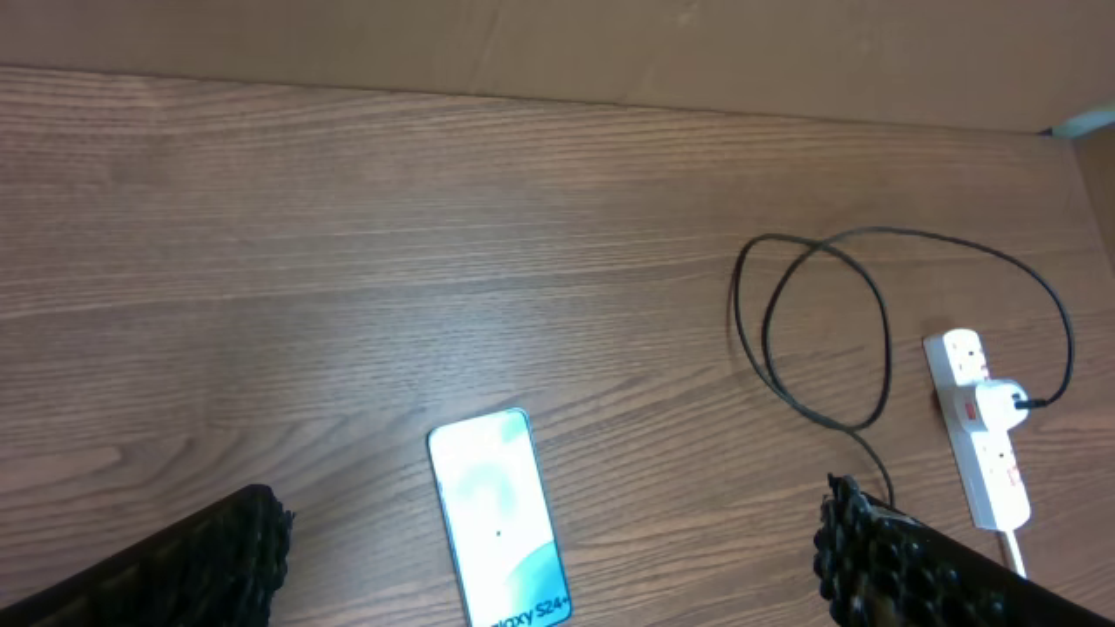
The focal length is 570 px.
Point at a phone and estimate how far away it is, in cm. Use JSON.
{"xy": [481, 446], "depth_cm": 41.4}
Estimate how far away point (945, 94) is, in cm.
63.2
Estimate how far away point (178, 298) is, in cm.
37.4
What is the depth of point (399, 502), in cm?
39.6
